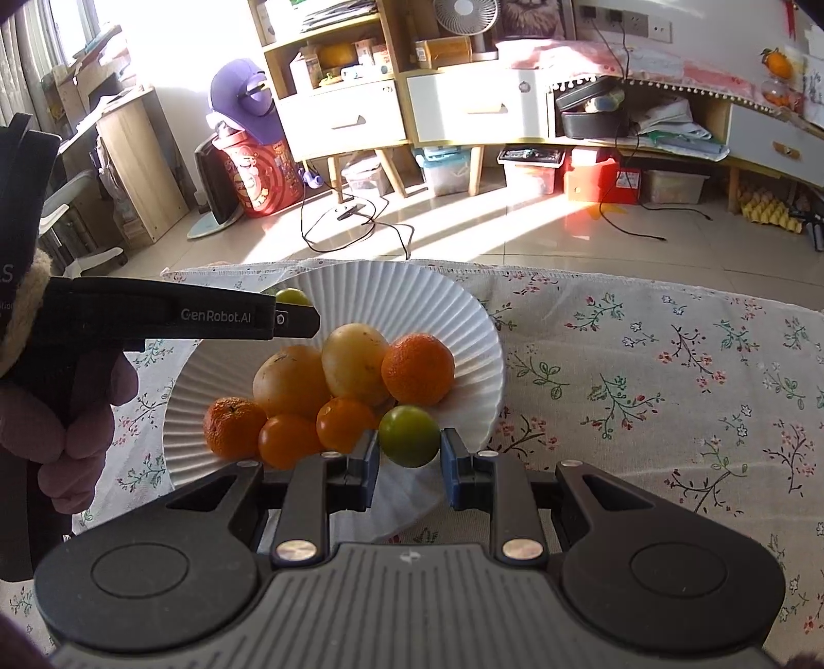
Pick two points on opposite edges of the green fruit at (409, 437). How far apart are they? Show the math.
Real size ≈ 2.4 cm
Endpoints: (409, 406), (409, 468)
Size in pixels = 468 - 406 = 62 px
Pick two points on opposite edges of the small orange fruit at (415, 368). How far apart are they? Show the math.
Real size ≈ 3.7 cm
Endpoints: (381, 367), (453, 370)
Size in pixels = sqrt((453 - 381)^2 + (370 - 367)^2) = 72 px
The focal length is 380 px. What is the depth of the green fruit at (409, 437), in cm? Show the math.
Distance = focal length * real size / size in pixels = 380 * 2.4 / 62 = 14.7 cm
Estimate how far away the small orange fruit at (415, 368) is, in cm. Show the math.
Distance = focal length * real size / size in pixels = 380 * 3.7 / 72 = 19.5 cm
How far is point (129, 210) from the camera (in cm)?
134.0
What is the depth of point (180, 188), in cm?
156.8
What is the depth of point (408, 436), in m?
0.14
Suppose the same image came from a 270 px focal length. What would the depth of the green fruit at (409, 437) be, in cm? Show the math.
Distance = focal length * real size / size in pixels = 270 * 2.4 / 62 = 10.5 cm
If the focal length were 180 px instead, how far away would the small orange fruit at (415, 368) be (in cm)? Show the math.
Distance = focal length * real size / size in pixels = 180 * 3.7 / 72 = 9.2 cm
